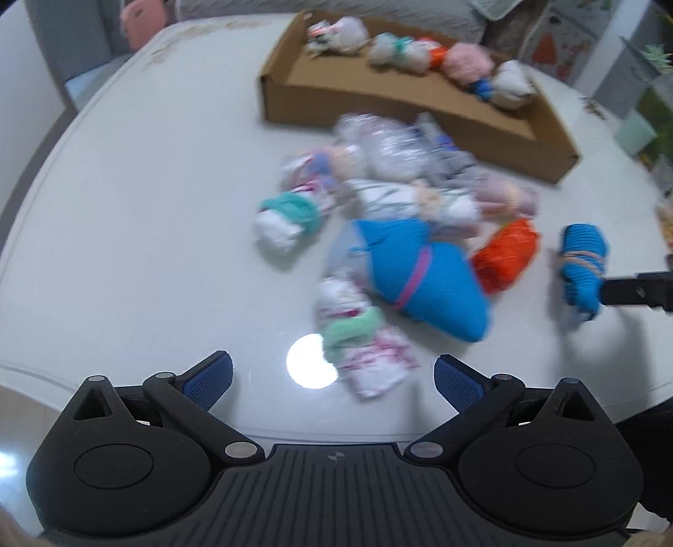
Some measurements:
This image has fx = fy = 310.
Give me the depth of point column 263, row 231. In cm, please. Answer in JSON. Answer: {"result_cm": 19.0}
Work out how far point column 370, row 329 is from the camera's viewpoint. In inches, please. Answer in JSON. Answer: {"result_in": 6.6}
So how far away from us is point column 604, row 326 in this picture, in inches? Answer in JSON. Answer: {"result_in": 8.2}
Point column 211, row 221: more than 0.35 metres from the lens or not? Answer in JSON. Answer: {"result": false}
